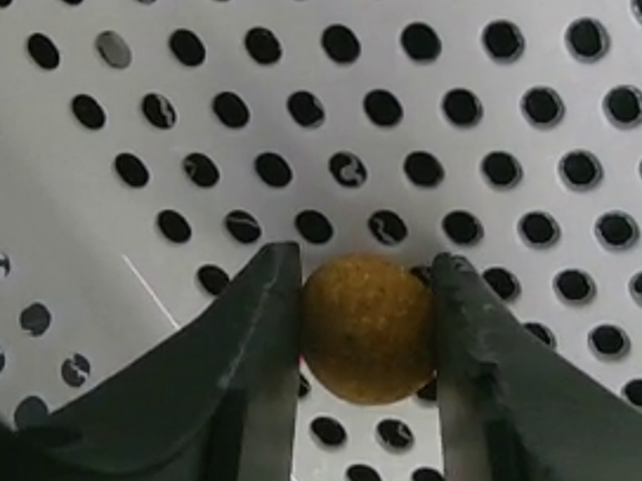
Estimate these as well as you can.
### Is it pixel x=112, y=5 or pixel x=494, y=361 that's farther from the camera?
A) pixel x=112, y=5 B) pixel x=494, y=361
A

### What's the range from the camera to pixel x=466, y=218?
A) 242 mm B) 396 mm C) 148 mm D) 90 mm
C

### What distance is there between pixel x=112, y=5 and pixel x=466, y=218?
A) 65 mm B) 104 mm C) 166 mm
A

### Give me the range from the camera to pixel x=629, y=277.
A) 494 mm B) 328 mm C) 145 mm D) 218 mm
C

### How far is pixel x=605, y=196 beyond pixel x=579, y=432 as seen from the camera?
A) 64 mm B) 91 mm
A

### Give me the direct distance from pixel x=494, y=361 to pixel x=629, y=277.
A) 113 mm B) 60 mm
B

